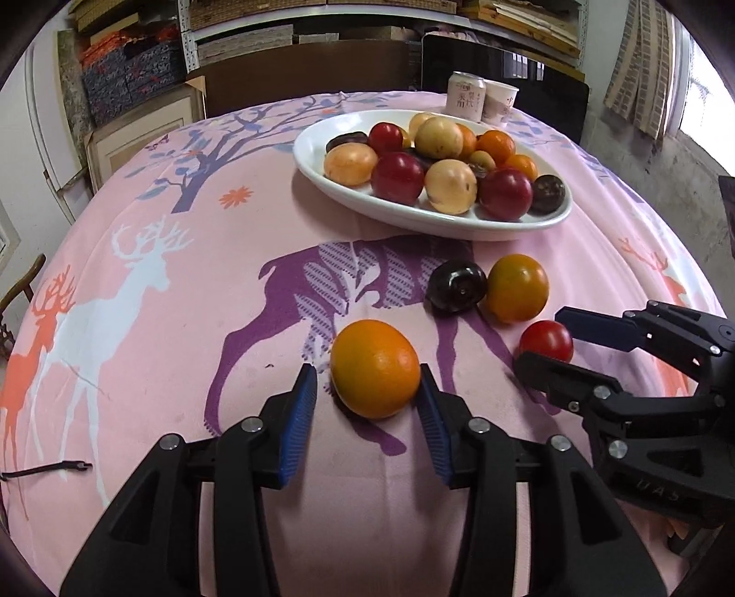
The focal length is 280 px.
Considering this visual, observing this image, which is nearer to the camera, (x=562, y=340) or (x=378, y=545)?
(x=378, y=545)

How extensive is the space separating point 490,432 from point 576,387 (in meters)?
0.054

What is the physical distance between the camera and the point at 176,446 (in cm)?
6.1

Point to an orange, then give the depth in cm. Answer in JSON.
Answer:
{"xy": [375, 367], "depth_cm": 9.8}

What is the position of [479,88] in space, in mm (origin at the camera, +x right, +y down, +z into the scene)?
(190, -351, 334)

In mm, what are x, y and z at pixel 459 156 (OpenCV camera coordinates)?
(88, -132, 221)

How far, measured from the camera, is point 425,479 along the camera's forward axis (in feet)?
0.326

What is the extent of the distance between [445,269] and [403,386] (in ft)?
0.227

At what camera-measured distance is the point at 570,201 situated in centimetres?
17.3

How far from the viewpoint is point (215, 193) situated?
23.3 centimetres

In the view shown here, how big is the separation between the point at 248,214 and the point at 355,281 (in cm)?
11.5

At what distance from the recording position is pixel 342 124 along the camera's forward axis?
265mm

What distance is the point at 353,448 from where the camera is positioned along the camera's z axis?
10.8 centimetres

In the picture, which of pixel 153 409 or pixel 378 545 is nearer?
pixel 378 545

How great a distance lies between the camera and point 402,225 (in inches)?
6.53

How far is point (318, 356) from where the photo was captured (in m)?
0.135

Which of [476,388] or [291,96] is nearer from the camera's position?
[476,388]

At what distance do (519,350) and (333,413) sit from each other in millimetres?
98

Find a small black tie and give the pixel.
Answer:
(46, 469)
